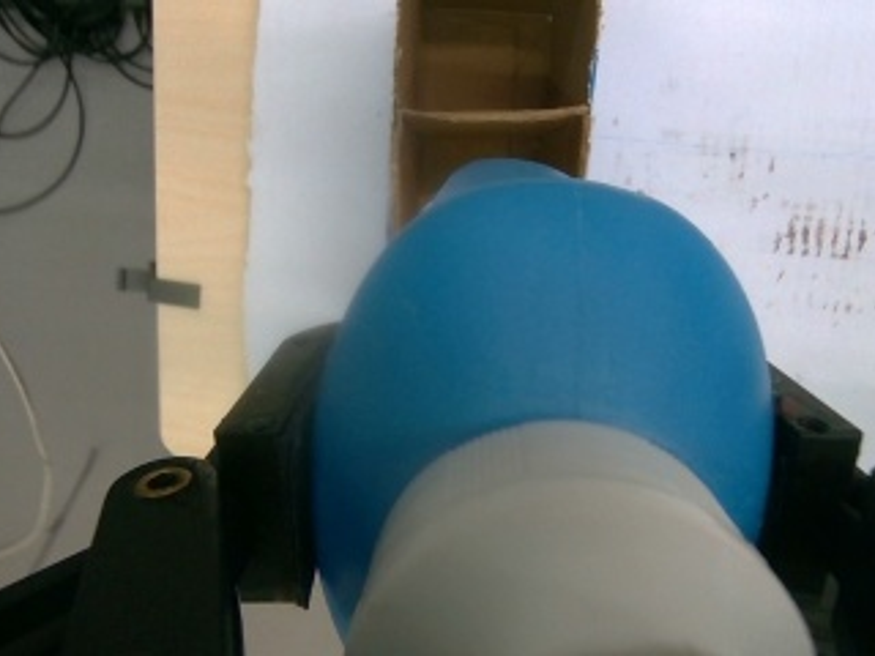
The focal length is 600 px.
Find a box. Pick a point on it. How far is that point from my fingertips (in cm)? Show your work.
Where the fingertips would meet: pixel (499, 368), depth ≈ 11.4 cm
Box: pixel (493, 58), depth ≈ 44.2 cm
Forward = object depth - fingertip depth = 44.2 - 11.4 = 32.8 cm
Right of the fingertips ≈ 2.4 cm
Down from the fingertips ≈ -20.9 cm
Total distance = sqrt(forward^2 + right^2 + down^2) = sqrt(32.8^2 + 2.4^2 + (-20.9)^2) = 39.0 cm
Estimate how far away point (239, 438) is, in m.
0.074
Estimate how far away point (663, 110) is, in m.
0.450
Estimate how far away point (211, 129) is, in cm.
47.8
